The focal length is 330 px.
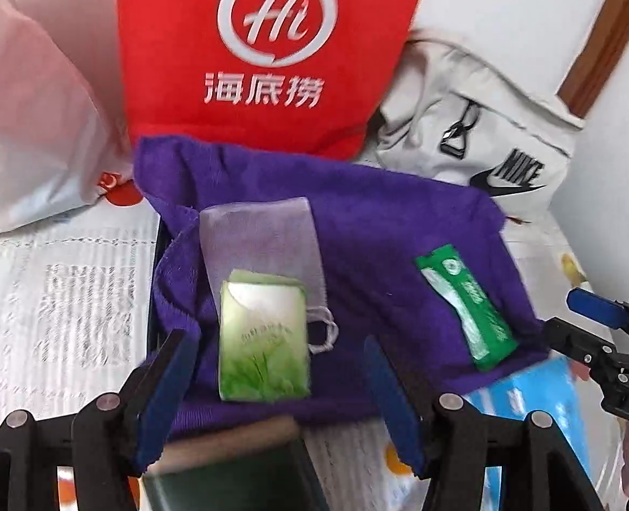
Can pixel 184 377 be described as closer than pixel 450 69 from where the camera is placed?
Yes

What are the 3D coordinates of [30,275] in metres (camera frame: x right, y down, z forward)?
(-0.216, 0.017, 0.186)

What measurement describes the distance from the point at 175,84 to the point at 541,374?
0.361 metres

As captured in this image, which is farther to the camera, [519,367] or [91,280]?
[519,367]

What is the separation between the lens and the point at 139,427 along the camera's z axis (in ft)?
0.207

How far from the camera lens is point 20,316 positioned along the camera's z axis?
0.552ft

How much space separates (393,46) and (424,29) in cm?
7.5

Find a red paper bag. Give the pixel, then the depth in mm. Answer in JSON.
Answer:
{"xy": [269, 16], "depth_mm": 188}

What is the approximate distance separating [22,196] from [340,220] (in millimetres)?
270

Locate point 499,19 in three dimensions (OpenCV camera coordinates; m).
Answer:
(0.281, -0.336, 0.336)

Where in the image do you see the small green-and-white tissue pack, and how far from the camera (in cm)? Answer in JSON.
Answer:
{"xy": [263, 344], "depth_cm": 18.8}

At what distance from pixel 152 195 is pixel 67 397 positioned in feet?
0.509

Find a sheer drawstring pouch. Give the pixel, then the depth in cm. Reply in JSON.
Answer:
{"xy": [261, 243], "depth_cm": 24.6}

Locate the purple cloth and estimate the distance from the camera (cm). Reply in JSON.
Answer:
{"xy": [382, 254], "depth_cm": 29.5}

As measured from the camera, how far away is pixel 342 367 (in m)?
0.224

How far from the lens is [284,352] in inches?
7.48

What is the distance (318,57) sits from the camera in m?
0.228

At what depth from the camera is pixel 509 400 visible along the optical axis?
0.201 m

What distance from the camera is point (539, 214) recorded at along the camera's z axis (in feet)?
1.402

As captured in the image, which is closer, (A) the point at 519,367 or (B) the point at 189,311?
(B) the point at 189,311

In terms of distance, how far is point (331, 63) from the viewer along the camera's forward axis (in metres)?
0.235
